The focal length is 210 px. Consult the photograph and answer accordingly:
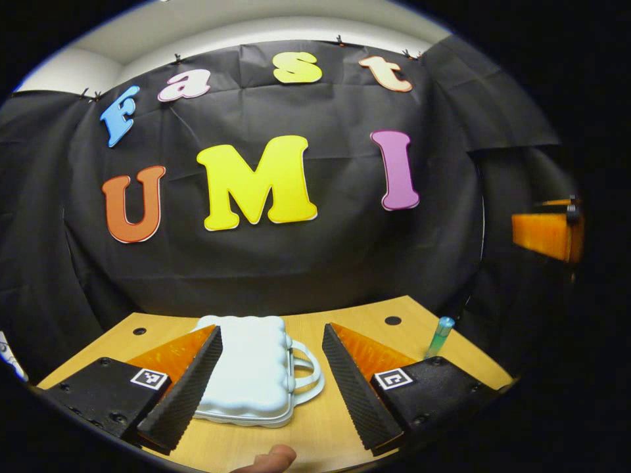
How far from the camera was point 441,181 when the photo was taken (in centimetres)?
66.9

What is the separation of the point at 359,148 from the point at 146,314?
3.362 ft

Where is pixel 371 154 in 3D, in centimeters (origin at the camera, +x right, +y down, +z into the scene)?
(19.3, -29.9, 62.7)

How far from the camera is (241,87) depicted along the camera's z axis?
21.52 inches

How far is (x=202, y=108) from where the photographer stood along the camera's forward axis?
0.531 metres

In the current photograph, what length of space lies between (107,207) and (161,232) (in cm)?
30.6

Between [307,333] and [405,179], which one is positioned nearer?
[307,333]

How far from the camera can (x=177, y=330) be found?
1.598ft

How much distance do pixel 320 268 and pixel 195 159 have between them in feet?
1.848

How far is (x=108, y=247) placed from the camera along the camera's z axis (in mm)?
505

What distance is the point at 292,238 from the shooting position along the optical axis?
0.615m

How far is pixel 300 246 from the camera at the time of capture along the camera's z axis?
620 mm

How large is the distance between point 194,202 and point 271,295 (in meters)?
0.418

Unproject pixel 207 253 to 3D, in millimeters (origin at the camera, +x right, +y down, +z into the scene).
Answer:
(-329, 61, 582)

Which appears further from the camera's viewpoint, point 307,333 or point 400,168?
point 400,168

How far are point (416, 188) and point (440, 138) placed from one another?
28.8cm

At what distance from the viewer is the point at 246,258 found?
0.598 meters

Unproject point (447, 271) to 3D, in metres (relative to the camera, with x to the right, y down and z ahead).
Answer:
(0.527, 0.148, 0.700)

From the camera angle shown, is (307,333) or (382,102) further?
(382,102)

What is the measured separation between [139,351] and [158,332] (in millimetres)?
124

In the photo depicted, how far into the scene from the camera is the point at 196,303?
59.9 cm
